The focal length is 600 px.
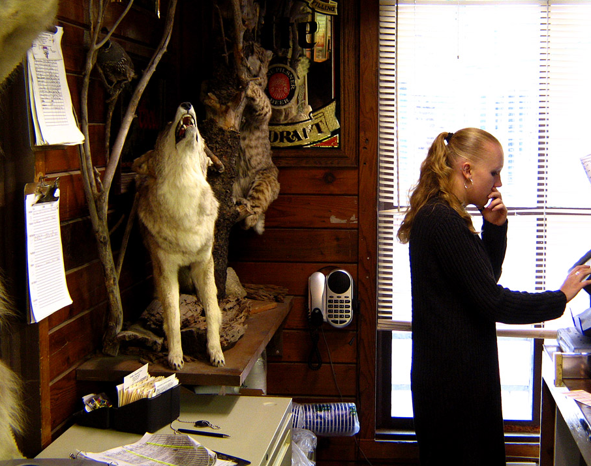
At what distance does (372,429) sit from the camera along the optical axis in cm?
281

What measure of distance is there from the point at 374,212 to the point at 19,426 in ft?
5.81

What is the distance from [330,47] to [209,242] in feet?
4.18

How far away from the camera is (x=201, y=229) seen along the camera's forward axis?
1.78 metres

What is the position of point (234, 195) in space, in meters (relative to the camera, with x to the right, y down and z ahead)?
(-0.25, -0.16, 2.50)

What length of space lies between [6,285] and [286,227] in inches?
59.4

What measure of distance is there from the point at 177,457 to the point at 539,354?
1.95 metres

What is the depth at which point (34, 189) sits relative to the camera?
1446mm

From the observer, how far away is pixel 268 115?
98.9 inches

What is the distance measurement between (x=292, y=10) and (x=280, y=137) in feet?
1.83

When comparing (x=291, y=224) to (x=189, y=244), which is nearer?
(x=189, y=244)

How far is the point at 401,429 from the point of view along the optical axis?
2.87 metres

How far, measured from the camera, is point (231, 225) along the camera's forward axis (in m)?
2.27

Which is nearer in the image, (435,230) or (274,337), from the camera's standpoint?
(435,230)

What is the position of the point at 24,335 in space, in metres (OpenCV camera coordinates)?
(-0.67, 0.25, 1.48)

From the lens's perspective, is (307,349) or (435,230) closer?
(435,230)

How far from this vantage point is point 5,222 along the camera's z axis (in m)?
1.42

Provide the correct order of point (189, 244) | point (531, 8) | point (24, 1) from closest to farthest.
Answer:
1. point (24, 1)
2. point (189, 244)
3. point (531, 8)

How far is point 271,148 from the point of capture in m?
2.73

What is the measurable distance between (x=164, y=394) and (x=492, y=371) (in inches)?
39.4

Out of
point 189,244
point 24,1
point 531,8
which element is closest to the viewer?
point 24,1

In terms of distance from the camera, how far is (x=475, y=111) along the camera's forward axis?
8.72 feet

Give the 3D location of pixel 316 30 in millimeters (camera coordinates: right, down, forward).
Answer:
(92, -907, 2669)
